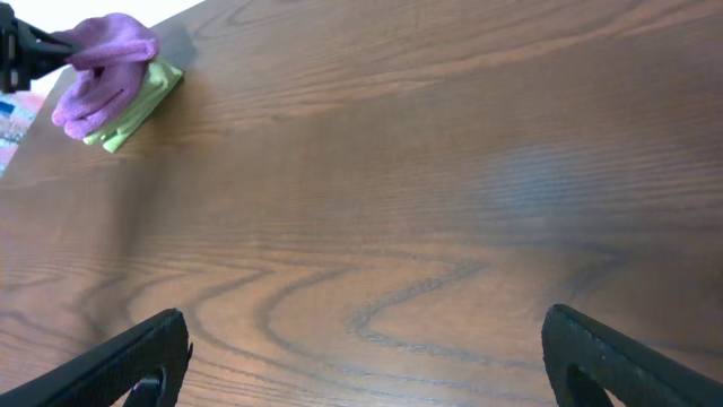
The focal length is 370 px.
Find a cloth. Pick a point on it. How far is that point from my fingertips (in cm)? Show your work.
Where the fingertips would meet: at (357, 336), depth ≈ 9.5 cm
Cloth: at (162, 78), depth ≈ 55.6 cm
Forward = object depth − fingertip depth = 55.6 − 9.5 = 46.1 cm
Right of the fingertips ≈ -29.9 cm
Down from the fingertips ≈ -22.3 cm
Total distance = √(forward² + right² + down²) = √(46.1² + (-29.9)² + (-22.3)²) = 59.3 cm
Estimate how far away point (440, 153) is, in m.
0.314
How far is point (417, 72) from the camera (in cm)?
36.4
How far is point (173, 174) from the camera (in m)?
0.482
